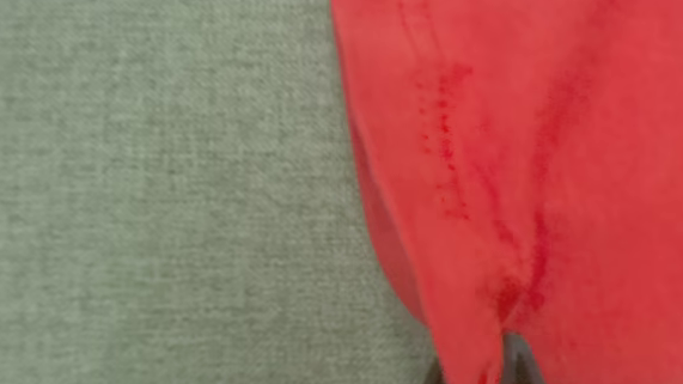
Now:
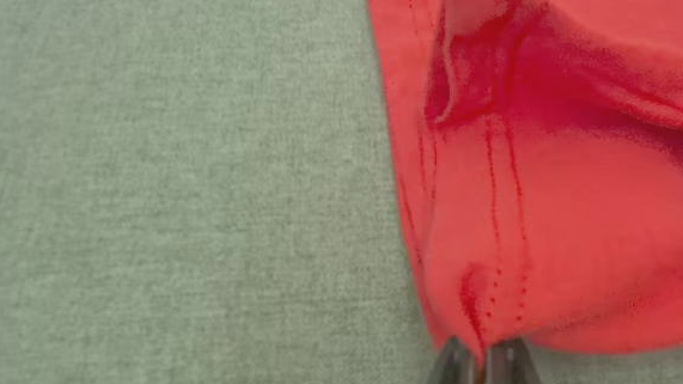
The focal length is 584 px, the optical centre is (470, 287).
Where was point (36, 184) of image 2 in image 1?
out of view
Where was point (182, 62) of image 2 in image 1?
out of view
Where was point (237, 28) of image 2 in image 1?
out of view
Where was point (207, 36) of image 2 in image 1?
out of view
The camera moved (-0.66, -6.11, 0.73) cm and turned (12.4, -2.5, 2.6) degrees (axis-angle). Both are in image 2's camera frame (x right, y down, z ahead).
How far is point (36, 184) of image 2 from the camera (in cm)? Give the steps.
Same point in image 1: out of view, so can't triangulate
Depth ≈ 13.6 cm
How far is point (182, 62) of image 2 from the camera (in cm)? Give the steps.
Same point in image 1: out of view, so can't triangulate
Depth ≈ 15.8 cm
